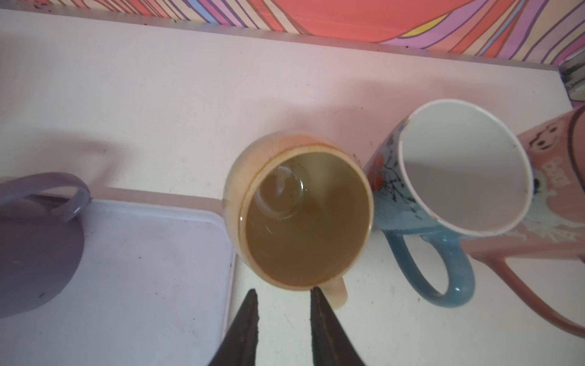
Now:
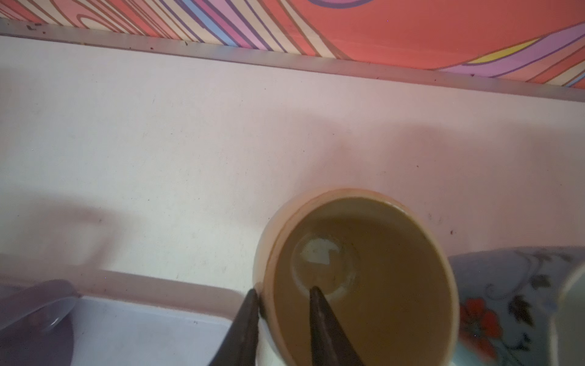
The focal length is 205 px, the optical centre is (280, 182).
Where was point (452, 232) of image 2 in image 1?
hidden
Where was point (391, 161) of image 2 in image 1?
[342, 105]
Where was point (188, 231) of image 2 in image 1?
[178, 156]
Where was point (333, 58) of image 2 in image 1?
[297, 33]
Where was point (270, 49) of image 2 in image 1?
[245, 26]
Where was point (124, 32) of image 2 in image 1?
[121, 11]
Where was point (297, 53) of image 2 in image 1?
[268, 29]
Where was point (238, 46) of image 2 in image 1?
[219, 23]
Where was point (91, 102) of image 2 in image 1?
[94, 62]
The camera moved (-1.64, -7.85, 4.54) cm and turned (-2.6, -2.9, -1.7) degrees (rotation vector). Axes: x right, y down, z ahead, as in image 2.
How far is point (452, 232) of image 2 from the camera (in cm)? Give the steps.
Match in image 1: hidden, so can't triangulate
Estimated depth ≈ 18.1 cm
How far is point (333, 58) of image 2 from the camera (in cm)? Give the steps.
Match in image 1: (297, 33)
Lens distortion: small, but non-square pixels can throw off triangulation
Estimated depth ≈ 24.4 cm
